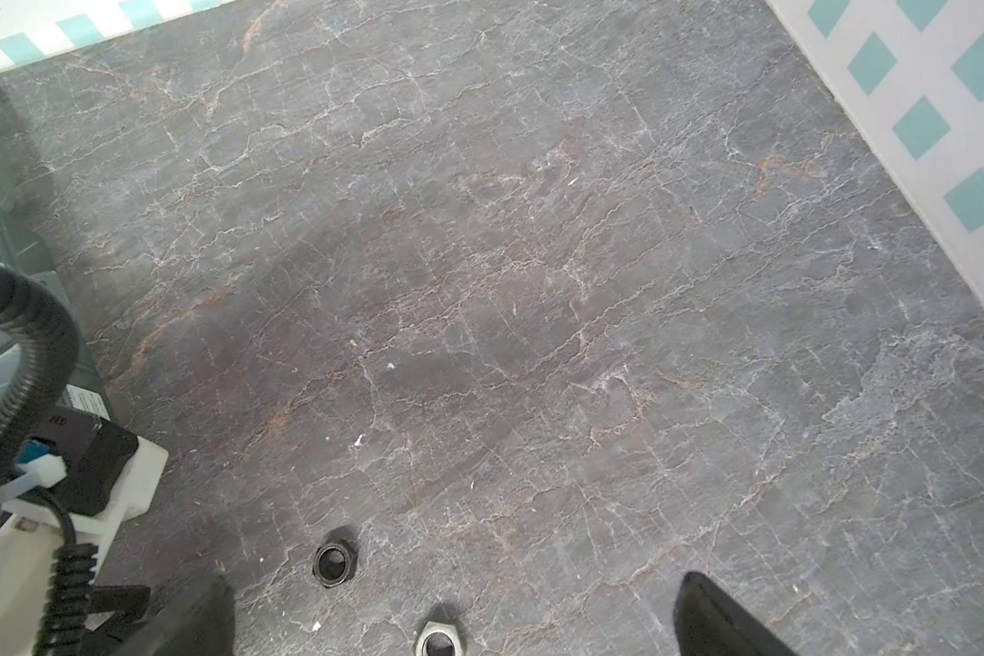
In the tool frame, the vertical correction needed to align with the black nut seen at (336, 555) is 12 cm down.
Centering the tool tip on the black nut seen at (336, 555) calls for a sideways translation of 6 cm to the left.
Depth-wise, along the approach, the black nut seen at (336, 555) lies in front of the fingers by 12 cm.
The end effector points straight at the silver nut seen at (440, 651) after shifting 1 cm to the left and 15 cm down.
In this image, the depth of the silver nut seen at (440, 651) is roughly 24 cm.
